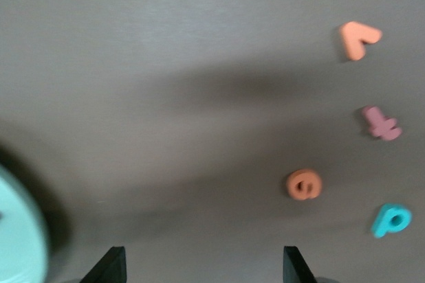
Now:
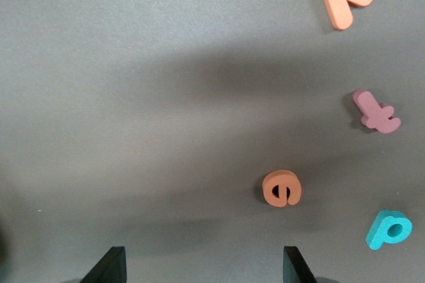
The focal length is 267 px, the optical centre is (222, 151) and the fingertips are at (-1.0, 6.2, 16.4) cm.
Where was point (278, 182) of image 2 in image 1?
[301, 179]
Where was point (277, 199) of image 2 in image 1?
[300, 193]
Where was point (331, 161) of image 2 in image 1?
[344, 163]
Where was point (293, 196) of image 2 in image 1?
[313, 190]
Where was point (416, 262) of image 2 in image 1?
[414, 249]
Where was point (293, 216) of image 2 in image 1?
[312, 208]
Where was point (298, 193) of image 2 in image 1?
[318, 188]
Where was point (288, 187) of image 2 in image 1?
[310, 183]
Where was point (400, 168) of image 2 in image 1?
[401, 169]
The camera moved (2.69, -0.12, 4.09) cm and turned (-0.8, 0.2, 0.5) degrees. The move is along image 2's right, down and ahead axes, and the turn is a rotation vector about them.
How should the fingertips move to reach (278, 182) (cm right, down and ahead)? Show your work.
Match in image 1: (301, 179)
Lens distortion: small
Corrected for the turn = (301, 179) rotated by (0.8, -0.2, -0.5) degrees = (300, 175)
Shift in x = 300 − 278 = 22 px
Pixels from centre = 300 − 222 = 78 px
Depth = (focal length × move right − pixels from centre × move ahead) / shift = (267 × 2.69 − 78 × 4.09) / 22 = (718.23 − 319.02) / 22 = 399.21 / 22 = 18.1 cm
Right of the camera = (x − centre x) × depth / focal length = (278 − 222) × 18.1 / 267 = 3.8 cm
Down from the camera = (y − centre y) × depth / focal length = (182 − 151) × 18.1 / 267 = 2.1 cm
From the fingertips = (right, down, depth) − fingertips = (3.8, 2.1, 18.1) − (-1.0, 6.2, 16.4) = (4.8, -4.1, 1.7) cm
Between the fingers? no
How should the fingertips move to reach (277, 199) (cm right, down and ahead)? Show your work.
Match in image 1: (300, 193)
Lens distortion: small
Corrected for the turn = (300, 193) rotated by (0.8, -0.2, -0.5) degrees = (299, 188)
Shift in x = 299 − 277 = 22 px
Pixels from centre = 299 − 222 = 77 px
Depth = (focal length × move right − pixels from centre × move ahead) / shift = (267 × 2.69 − 77 × 4.09) / 22 = (718.23 − 314.93) / 22 = 403.3 / 22 = 18.3 cm
Right of the camera = (x − centre x) × depth / focal length = (277 − 222) × 18.3 / 267 = 3.8 cm
Down from the camera = (y − centre y) × depth / focal length = (199 − 151) × 18.3 / 267 = 3.3 cm
From the fingertips = (right, down, depth) − fingertips = (3.8, 3.3, 18.3) − (-1.0, 6.2, 16.4) = (4.8, -2.9, 1.9) cm
Between the fingers? no
